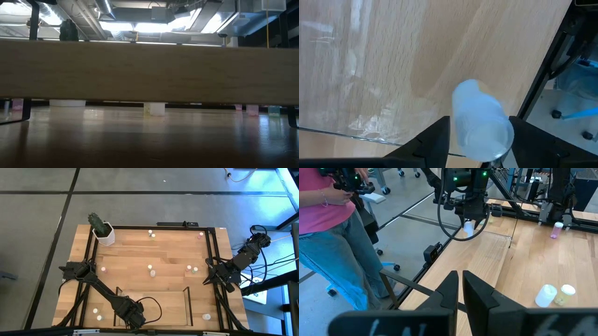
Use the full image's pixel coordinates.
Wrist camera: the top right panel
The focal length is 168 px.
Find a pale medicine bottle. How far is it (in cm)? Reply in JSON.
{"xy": [477, 124], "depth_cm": 9.2}
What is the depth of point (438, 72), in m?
0.139
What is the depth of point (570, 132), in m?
1.389
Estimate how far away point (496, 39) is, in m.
0.134
